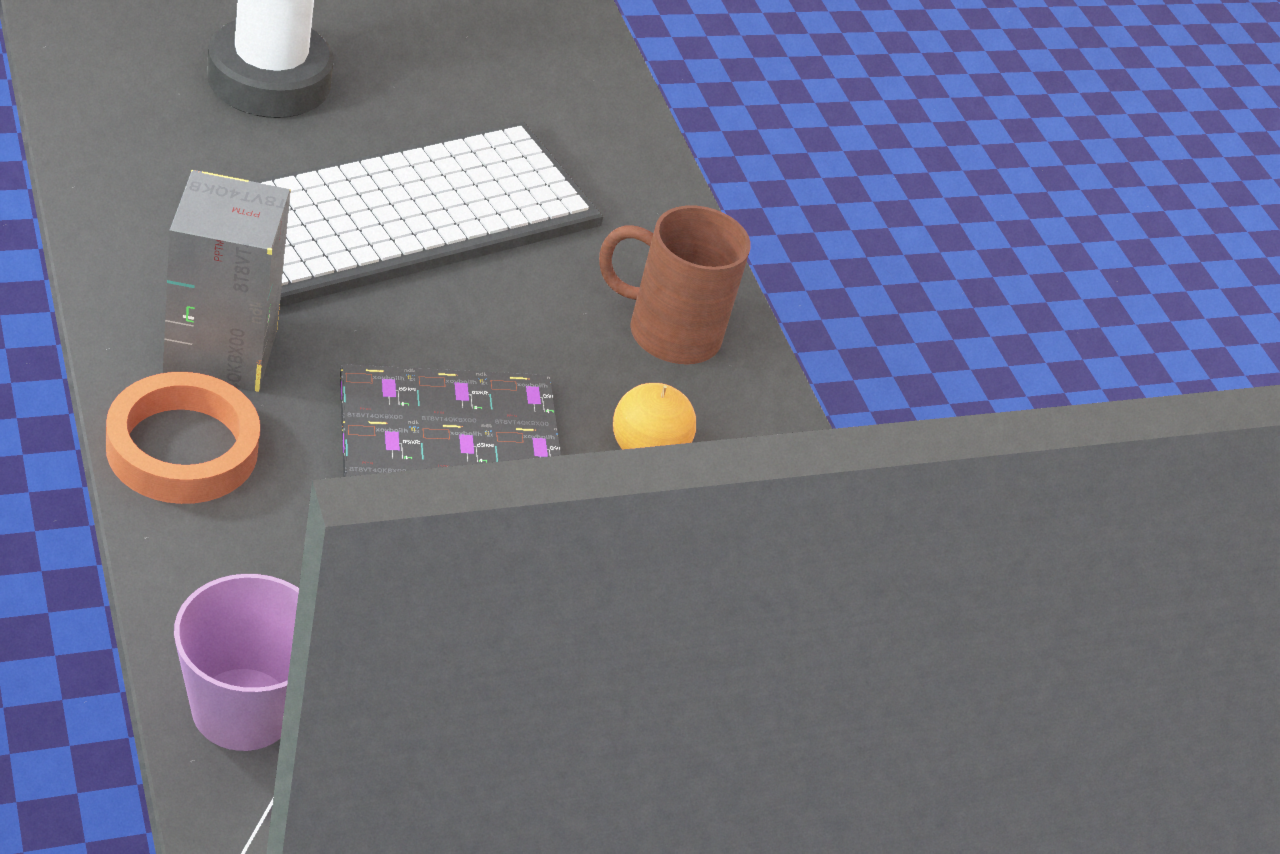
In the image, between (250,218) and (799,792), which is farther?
(250,218)

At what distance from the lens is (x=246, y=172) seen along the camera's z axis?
5.438 feet

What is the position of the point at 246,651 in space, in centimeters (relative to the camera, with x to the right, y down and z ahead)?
(-24.6, 14.1, 130.3)

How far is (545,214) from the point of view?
1.666m

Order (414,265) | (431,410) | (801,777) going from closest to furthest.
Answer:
(801,777) < (431,410) < (414,265)

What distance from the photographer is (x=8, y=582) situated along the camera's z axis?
87.97 inches

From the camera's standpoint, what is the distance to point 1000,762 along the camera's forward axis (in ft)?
2.927

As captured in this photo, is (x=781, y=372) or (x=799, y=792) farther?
(x=781, y=372)

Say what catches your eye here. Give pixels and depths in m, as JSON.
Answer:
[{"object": "cup", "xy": [237, 652], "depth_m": 1.302}, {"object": "keyboard", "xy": [424, 209], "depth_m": 1.641}]

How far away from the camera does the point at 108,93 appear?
1694mm

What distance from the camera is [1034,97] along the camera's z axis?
3.292 meters

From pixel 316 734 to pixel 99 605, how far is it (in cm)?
158.7

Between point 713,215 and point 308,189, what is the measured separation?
0.321 metres

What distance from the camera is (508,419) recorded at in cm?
150.2

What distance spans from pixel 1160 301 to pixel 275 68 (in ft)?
5.435

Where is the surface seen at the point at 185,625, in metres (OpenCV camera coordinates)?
(-0.273, 0.119, 1.247)

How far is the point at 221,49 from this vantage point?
170.6 cm

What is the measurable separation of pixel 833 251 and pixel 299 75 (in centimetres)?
133.3
